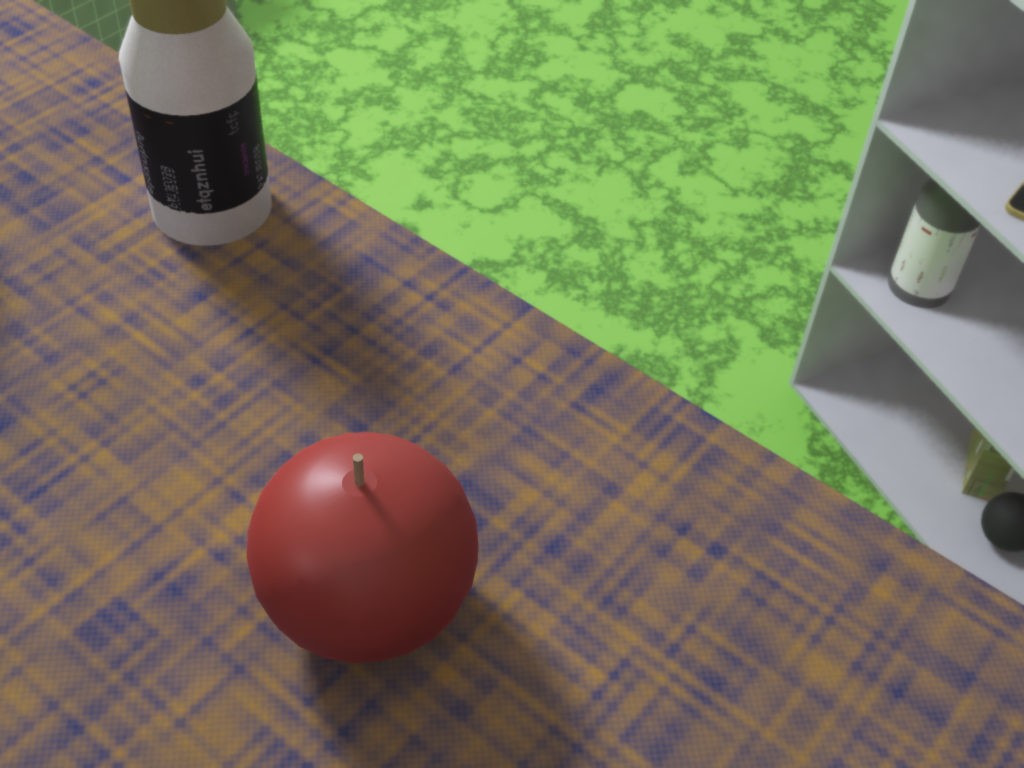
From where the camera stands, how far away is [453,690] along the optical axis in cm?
34.7

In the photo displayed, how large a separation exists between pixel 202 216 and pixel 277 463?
10.5cm

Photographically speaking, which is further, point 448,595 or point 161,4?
point 161,4

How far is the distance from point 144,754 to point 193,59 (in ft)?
0.699

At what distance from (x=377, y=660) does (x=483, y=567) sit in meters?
0.053

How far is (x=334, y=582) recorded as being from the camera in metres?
0.313

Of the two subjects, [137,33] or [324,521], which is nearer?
[324,521]

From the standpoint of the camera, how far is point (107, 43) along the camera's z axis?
1827mm

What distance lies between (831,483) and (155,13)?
3.900ft

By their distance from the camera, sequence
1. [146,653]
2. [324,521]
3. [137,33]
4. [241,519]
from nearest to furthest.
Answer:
1. [324,521]
2. [146,653]
3. [241,519]
4. [137,33]

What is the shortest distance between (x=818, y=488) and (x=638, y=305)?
124.9 centimetres

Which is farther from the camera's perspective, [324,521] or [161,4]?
[161,4]

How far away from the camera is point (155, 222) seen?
1.525 ft

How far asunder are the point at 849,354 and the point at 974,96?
376mm

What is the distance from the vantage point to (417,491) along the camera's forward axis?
324mm

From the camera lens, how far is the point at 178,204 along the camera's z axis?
1.462ft

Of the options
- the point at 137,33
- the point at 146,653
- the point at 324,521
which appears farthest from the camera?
the point at 137,33

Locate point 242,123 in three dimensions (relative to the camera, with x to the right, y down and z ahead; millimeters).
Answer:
(-91, -88, 430)

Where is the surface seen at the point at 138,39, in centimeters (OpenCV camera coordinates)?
(-11.9, -11.0, 40.7)

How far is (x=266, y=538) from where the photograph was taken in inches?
12.69

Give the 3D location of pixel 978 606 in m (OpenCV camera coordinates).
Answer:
(0.136, 0.065, 0.373)

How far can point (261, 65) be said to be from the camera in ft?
6.379

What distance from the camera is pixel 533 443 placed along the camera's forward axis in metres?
0.406
